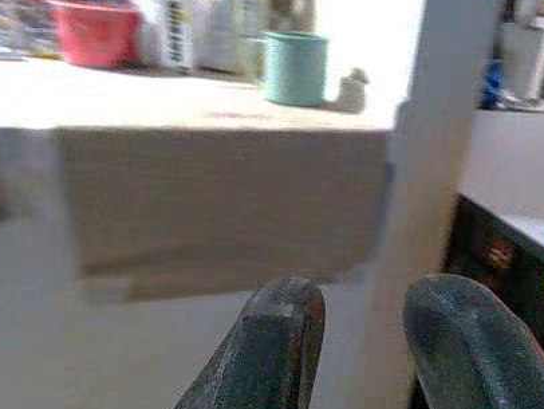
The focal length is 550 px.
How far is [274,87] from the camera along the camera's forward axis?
683mm

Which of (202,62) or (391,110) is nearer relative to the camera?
(391,110)

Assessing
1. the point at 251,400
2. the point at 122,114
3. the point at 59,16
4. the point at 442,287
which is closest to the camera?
the point at 251,400

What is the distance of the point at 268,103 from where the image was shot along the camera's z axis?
68.2cm

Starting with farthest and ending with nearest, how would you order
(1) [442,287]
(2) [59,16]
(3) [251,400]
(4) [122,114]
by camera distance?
(2) [59,16]
(4) [122,114]
(1) [442,287]
(3) [251,400]

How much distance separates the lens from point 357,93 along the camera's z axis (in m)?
0.686

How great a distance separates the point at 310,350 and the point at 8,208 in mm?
508

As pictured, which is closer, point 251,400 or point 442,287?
point 251,400

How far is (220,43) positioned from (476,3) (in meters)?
0.425

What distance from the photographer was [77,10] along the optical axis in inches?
31.18

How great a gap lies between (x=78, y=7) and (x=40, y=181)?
365 mm

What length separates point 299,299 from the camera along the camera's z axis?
87 mm

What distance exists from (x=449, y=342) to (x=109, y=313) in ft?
1.880

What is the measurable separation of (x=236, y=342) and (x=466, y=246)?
2.139ft

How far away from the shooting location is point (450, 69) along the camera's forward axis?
1.911ft

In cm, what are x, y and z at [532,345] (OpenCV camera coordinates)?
(3.6, 1.9, 7.0)

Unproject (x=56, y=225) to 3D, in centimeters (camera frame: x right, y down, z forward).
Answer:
(-20.6, 2.2, 54.9)

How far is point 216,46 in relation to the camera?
87.4 centimetres

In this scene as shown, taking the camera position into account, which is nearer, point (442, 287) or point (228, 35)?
point (442, 287)

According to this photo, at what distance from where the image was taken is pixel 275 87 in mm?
681

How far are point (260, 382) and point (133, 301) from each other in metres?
0.567

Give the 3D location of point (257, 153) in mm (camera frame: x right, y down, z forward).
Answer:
(-13, -50, 562)

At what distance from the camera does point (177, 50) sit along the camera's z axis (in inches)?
32.51
